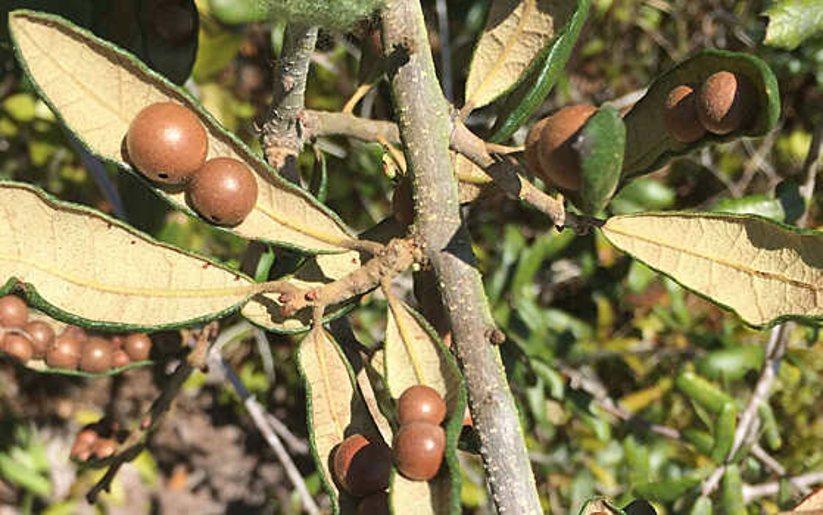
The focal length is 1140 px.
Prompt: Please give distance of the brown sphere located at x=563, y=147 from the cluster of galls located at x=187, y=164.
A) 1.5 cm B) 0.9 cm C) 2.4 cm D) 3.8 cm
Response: D

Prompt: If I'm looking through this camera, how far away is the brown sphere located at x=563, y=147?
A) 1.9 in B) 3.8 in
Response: B

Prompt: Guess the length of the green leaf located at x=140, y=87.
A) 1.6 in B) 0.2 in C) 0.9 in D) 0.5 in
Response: A

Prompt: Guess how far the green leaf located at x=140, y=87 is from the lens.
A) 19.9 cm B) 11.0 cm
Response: B

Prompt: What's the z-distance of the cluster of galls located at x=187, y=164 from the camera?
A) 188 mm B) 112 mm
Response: B

